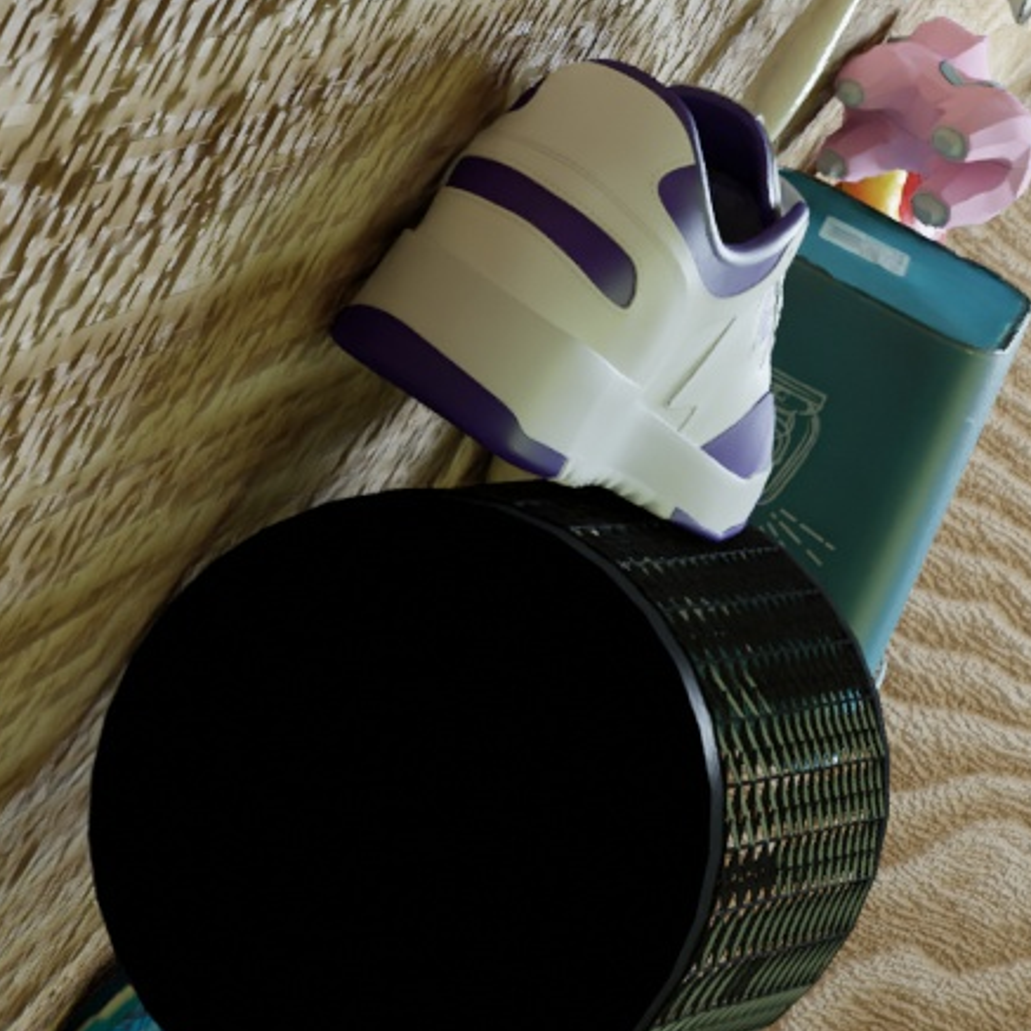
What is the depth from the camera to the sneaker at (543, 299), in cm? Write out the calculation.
Opposite edges: (333, 319), (768, 478)
Actual span across the line of sight ≈ 13.3 cm
Apparent span = √((768 − 333)² + (478 − 319)²) = 463 px
Focal length ≈ 2160 px
Depth = focal length × actual span / apparent span = 2160 × 13.3 / 463 = 62.0 cm
